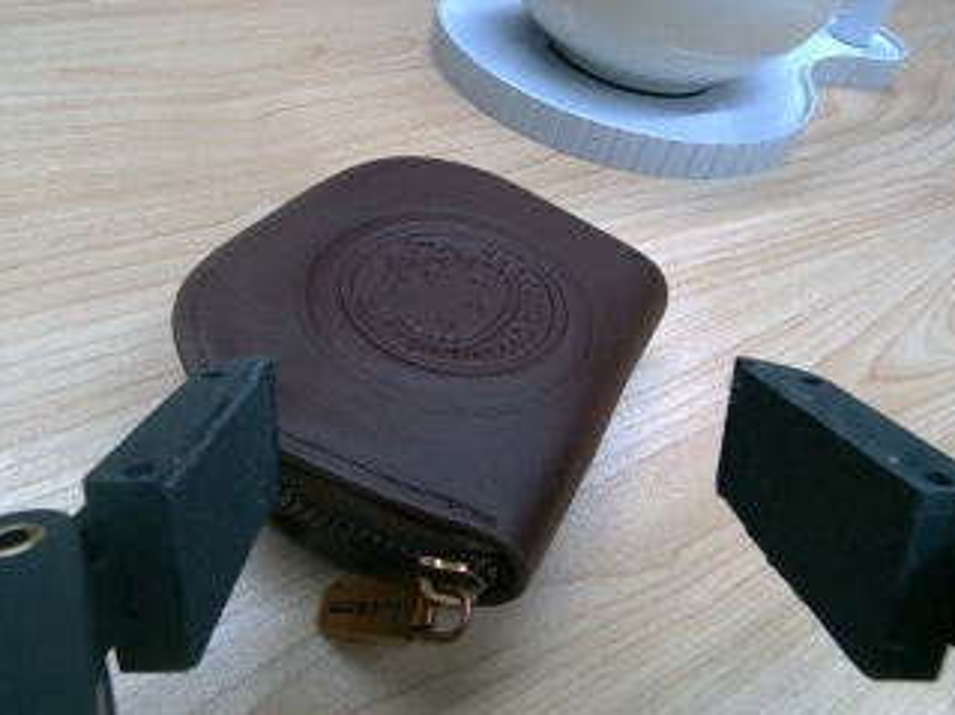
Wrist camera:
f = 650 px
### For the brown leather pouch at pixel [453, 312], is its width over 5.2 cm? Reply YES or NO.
YES

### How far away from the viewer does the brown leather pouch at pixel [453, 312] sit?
about 13.6 cm

